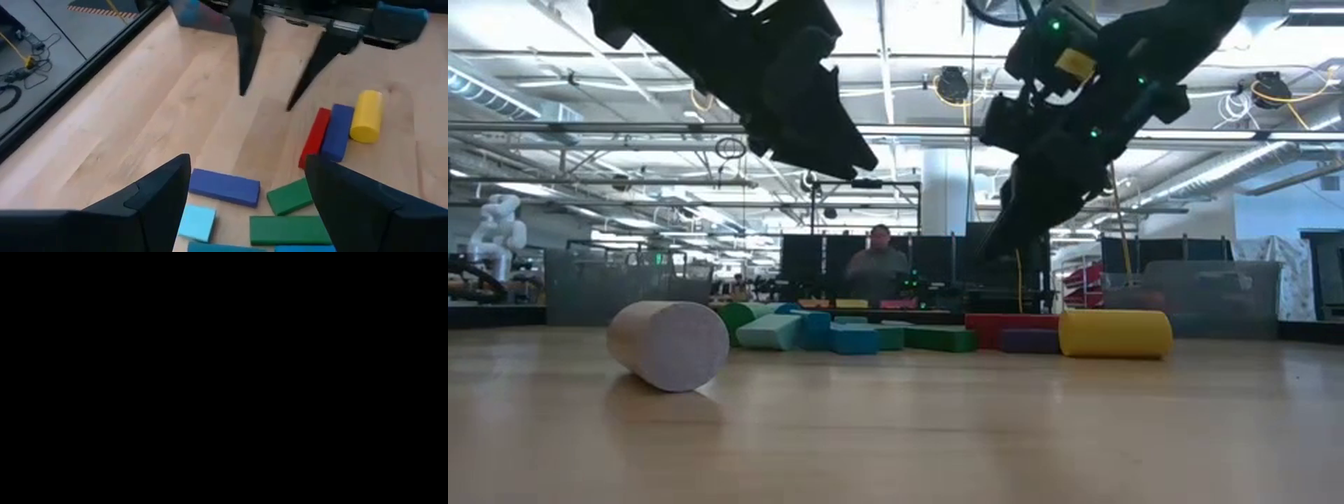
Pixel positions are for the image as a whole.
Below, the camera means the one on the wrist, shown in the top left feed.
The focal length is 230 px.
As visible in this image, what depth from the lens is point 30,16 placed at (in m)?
2.663

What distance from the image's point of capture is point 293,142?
276 mm

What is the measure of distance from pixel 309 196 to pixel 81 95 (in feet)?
1.228

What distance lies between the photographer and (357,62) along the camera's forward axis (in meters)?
0.350

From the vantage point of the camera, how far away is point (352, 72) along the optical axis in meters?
0.338

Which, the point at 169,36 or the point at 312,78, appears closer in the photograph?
the point at 312,78

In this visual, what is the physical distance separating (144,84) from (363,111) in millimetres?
317

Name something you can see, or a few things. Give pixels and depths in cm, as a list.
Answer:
- dark blue bar [224, 185]: 23.9 cm

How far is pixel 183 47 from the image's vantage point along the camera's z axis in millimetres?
424

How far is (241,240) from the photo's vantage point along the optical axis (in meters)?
0.217

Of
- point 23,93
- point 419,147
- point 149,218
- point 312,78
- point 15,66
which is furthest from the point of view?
point 15,66

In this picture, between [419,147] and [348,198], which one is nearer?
[348,198]

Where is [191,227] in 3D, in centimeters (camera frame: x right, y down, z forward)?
(-3.2, 9.3, 21.3)

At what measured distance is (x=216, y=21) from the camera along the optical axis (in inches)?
16.86

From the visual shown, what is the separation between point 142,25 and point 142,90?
7.82 inches

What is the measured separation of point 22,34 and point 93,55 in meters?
2.843

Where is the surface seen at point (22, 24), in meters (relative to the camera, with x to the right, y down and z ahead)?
(-2.153, -1.093, 2.380)

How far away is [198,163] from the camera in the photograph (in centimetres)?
27.3
